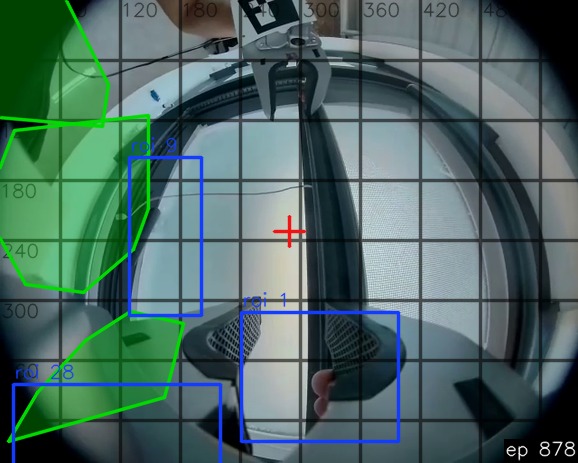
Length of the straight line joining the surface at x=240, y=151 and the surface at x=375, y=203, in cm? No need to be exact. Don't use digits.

thirty centimetres

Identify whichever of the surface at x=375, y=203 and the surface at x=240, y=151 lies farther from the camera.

the surface at x=240, y=151

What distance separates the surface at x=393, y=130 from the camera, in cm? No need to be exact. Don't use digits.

twenty-six centimetres

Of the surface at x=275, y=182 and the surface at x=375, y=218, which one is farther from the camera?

the surface at x=275, y=182

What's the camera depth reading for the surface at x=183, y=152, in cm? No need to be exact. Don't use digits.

thirty-two centimetres

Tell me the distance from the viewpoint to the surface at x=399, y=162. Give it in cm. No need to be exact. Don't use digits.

twenty-two centimetres

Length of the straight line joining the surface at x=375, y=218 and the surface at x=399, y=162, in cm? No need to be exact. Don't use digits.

sixteen centimetres

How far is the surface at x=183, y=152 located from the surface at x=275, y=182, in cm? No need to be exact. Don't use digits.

thirty-six centimetres

